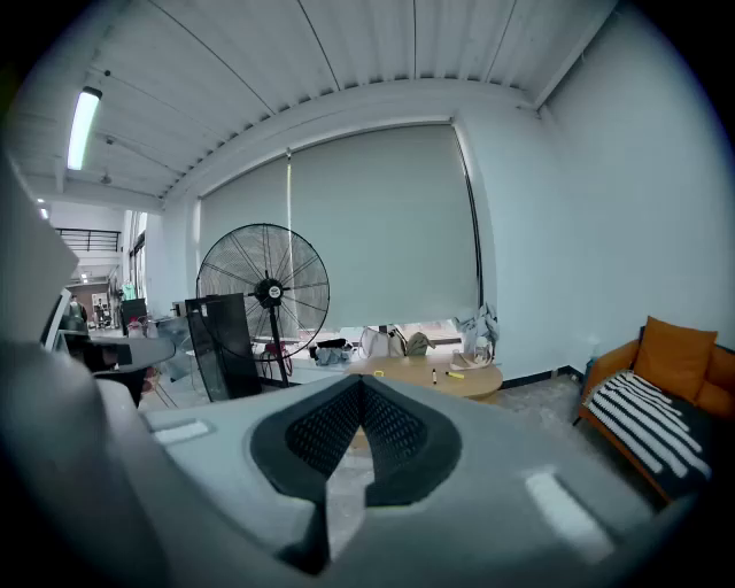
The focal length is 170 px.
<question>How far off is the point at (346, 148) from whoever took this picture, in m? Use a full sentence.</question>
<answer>In camera coordinates, the point at (346, 148) has a depth of 1.440 metres.</answer>
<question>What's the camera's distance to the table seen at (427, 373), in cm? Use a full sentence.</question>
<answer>Measured from the camera, the table seen at (427, 373) is 98.0 centimetres away.</answer>
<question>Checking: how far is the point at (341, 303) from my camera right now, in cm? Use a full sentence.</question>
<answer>The point at (341, 303) has a depth from the camera of 159.7 centimetres.</answer>
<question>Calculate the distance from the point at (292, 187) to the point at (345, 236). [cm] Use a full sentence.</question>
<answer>The real-world distance between the point at (292, 187) and the point at (345, 236) is approximately 80.3 centimetres.</answer>
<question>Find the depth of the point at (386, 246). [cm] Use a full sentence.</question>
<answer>From the lens, the point at (386, 246) is about 149.5 centimetres away.</answer>
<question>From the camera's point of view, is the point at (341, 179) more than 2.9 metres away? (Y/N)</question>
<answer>N</answer>
